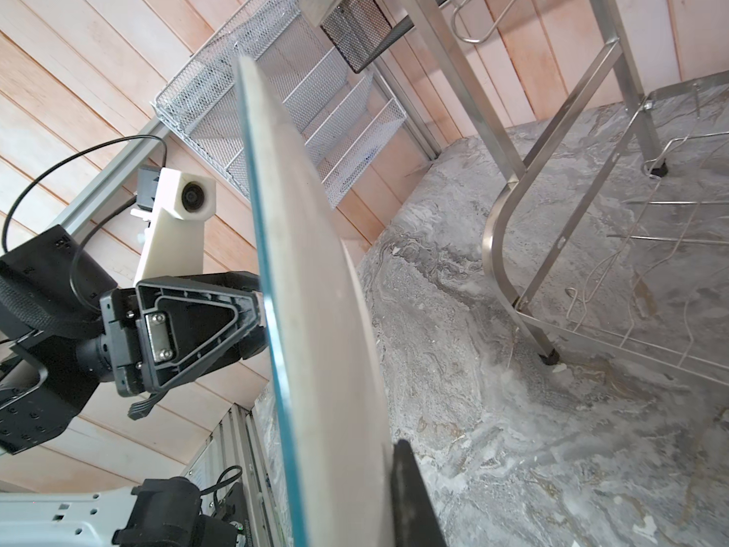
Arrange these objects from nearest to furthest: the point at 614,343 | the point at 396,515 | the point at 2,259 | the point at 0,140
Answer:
the point at 396,515 < the point at 2,259 < the point at 614,343 < the point at 0,140

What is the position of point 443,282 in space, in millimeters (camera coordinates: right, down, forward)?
(121, 13, 505)

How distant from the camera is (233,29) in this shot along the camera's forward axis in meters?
0.555

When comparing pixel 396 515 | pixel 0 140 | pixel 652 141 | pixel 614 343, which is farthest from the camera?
pixel 0 140

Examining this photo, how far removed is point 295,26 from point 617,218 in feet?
1.934

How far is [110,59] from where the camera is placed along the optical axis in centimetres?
56.9

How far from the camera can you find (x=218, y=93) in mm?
565

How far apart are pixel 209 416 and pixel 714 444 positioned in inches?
31.10

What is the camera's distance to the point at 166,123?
1.868 ft

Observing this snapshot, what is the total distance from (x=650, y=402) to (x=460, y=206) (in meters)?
0.408

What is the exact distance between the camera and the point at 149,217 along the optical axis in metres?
0.244

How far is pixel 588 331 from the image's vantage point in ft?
1.003

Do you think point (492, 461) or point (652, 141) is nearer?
point (492, 461)

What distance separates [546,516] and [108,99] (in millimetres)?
800

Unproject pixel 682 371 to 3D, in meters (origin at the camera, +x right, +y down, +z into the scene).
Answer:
(0.241, 0.069, 0.240)

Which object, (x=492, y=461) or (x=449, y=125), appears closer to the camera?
(x=492, y=461)

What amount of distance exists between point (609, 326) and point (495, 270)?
13.0 cm

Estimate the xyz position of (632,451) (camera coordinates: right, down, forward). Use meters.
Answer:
(0.197, 0.122, 0.235)

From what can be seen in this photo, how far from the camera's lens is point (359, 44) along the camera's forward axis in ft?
1.978

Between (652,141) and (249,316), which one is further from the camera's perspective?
(652,141)

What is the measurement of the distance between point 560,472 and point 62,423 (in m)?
0.393

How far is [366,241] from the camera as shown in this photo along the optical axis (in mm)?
797

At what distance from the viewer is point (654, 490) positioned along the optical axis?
0.216m
